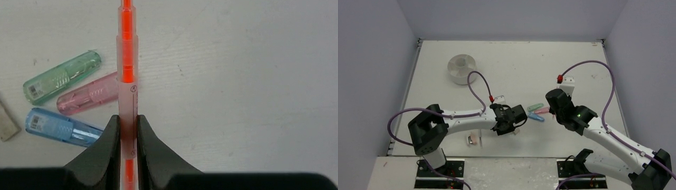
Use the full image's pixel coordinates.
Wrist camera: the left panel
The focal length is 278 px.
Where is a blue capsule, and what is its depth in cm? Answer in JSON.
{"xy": [62, 127], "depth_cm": 27.6}
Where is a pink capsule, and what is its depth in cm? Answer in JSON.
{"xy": [87, 93], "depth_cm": 28.0}
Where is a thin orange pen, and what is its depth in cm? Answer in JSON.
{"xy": [125, 37], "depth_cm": 12.7}
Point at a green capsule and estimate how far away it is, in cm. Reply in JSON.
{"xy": [62, 77], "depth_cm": 28.0}
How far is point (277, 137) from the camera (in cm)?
28.4
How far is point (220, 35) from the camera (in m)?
0.294
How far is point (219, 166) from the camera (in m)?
0.282
